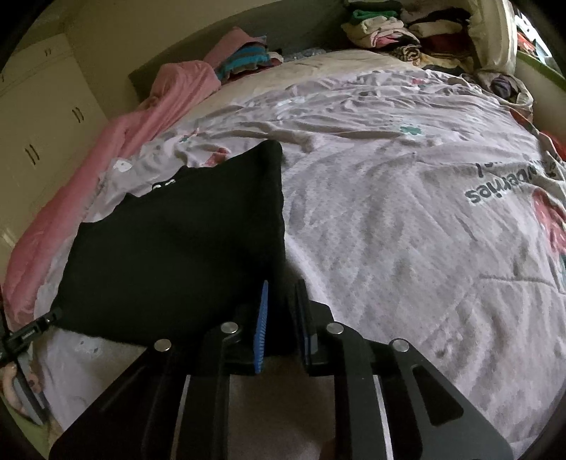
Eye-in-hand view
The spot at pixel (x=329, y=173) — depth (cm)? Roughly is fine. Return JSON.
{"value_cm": 21}

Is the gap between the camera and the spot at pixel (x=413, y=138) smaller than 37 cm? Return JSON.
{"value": true}

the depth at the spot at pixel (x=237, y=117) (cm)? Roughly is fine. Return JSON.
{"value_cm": 44}

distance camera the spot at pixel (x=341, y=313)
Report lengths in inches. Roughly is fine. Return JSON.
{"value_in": 5}

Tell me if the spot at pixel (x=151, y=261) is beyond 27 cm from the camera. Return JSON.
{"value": false}

